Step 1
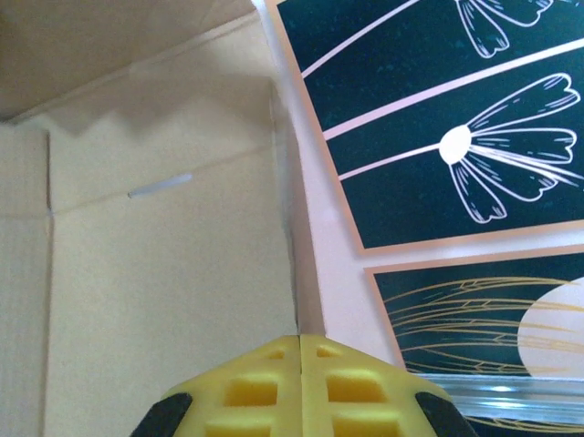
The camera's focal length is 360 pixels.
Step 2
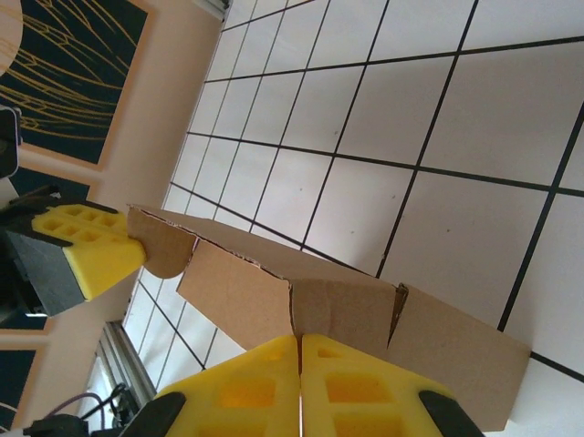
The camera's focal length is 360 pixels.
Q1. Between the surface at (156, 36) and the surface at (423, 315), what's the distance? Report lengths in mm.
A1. About 760 millimetres

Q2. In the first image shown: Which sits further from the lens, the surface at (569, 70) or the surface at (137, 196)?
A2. The surface at (569, 70)

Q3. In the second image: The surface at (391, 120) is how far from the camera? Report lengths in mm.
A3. About 330 millimetres

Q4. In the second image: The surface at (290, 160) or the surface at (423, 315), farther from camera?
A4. The surface at (290, 160)

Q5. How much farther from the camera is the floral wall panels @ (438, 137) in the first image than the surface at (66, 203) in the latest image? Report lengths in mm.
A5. 154 millimetres

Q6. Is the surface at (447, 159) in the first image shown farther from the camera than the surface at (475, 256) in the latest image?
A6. Yes

